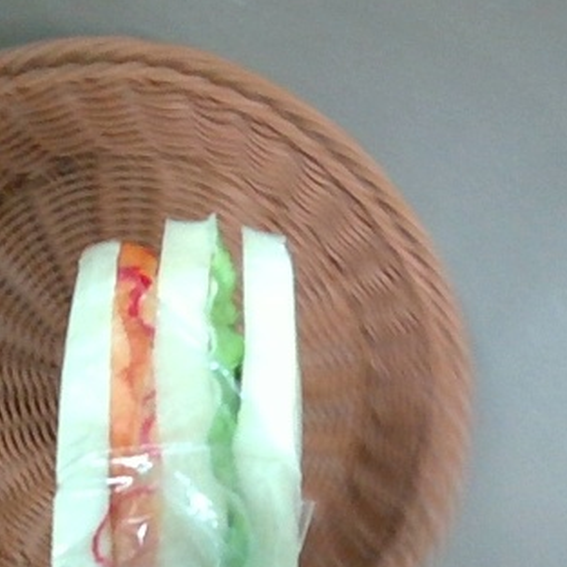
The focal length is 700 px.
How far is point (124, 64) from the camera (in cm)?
26.7
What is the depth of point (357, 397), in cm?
32.9
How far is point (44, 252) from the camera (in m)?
0.321
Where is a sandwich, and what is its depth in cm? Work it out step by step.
Position in the image: (176, 464)
Opposite edges: (55, 507), (300, 513)
Size in pixels = √((300 − 55)² + (513 − 507)²) = 245 px
Real size ≈ 3.8 cm
Distance = focal length × real size / size in pixels = 700 × 3.8 / 245 = 10.9 cm
